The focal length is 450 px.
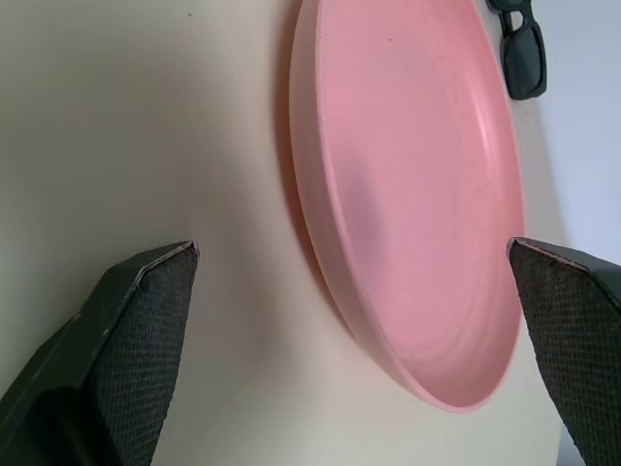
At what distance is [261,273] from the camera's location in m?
0.12

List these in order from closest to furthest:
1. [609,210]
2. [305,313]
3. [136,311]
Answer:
1. [136,311]
2. [305,313]
3. [609,210]

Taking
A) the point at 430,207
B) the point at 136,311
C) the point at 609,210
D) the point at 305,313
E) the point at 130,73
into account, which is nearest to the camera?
the point at 136,311

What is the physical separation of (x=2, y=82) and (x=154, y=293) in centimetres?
4.9

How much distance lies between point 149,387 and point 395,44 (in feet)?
0.59

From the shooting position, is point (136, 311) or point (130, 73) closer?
point (136, 311)

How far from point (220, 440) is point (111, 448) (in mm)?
45

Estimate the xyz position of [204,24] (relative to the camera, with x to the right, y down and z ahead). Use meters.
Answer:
(-0.029, -0.058, 0.122)

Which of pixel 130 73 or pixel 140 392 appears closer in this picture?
pixel 140 392

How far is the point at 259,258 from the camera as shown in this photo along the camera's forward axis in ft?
0.41

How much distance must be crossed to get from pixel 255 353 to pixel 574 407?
7.3 cm

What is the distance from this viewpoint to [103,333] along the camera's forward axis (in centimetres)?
6.1

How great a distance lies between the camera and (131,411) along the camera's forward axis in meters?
0.07

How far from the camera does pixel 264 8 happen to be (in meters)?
0.14

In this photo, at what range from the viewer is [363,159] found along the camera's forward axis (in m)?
0.17

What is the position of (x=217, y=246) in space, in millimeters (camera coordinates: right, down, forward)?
(-24, 3, 113)

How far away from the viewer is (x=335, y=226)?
0.12 metres

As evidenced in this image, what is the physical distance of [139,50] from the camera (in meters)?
0.10

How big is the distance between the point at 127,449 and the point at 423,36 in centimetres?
21.7

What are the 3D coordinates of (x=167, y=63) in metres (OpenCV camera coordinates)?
(-0.036, -0.042, 0.110)

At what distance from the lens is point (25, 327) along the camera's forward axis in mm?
79

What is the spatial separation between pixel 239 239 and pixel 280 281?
0.02 m
